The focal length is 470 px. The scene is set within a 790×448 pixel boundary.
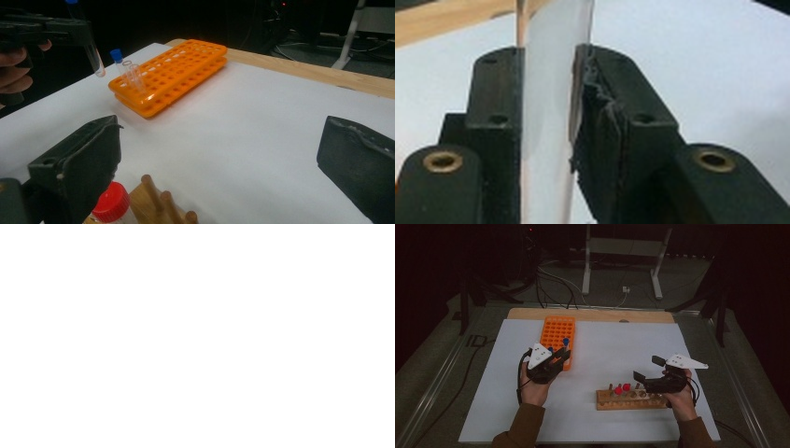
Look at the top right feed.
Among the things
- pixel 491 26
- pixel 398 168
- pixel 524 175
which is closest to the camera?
pixel 524 175

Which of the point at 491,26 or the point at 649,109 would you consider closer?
the point at 649,109

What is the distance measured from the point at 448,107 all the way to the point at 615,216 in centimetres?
29.5

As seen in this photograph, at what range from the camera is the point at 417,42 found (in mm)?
453

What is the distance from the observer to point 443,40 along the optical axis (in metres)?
0.427

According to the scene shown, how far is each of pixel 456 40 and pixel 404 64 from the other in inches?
2.37

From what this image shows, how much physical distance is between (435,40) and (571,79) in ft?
1.249

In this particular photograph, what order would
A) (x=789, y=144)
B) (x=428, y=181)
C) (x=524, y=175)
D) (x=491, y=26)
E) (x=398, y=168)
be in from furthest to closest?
1. (x=491, y=26)
2. (x=789, y=144)
3. (x=398, y=168)
4. (x=524, y=175)
5. (x=428, y=181)

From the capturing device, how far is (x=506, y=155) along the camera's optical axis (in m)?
0.078

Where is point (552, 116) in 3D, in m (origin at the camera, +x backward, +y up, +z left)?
(-0.082, -0.001, 0.007)

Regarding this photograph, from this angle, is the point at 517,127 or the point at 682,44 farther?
the point at 682,44

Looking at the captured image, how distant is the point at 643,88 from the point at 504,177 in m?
0.030

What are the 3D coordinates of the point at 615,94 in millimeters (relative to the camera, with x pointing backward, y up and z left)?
(-86, 3, -4)

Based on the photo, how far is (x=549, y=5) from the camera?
0.229 feet

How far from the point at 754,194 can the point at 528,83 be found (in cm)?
3.7

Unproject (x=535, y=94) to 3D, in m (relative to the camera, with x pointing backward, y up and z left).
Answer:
(-0.079, 0.003, 0.010)

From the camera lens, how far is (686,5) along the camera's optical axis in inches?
21.95

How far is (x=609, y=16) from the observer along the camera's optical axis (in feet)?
1.683

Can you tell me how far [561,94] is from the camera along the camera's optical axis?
0.080 meters

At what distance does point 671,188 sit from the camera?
0.077 m

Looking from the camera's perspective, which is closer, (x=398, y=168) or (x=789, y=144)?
(x=398, y=168)

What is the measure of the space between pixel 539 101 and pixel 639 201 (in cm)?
2.4

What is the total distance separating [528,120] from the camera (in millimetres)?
83
